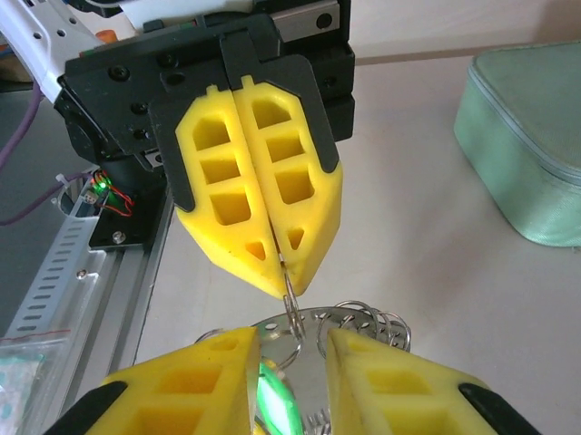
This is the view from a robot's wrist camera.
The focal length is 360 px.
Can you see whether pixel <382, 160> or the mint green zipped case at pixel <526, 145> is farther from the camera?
That's pixel <382, 160>.

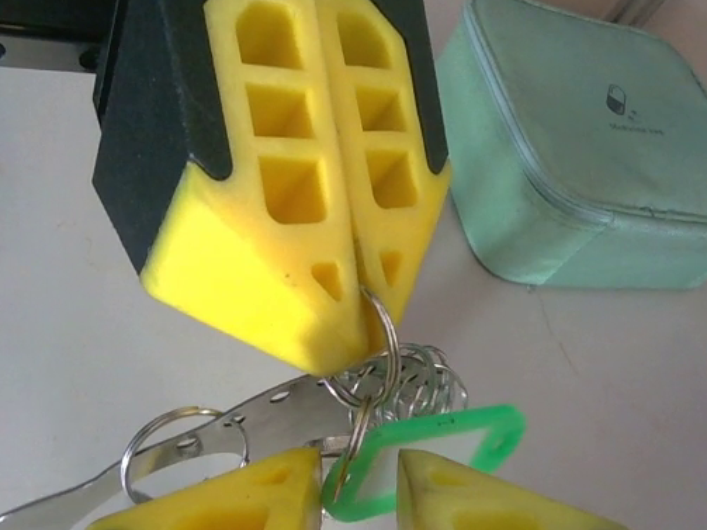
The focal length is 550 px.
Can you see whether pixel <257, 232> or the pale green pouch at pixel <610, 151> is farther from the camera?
That's the pale green pouch at pixel <610, 151>.

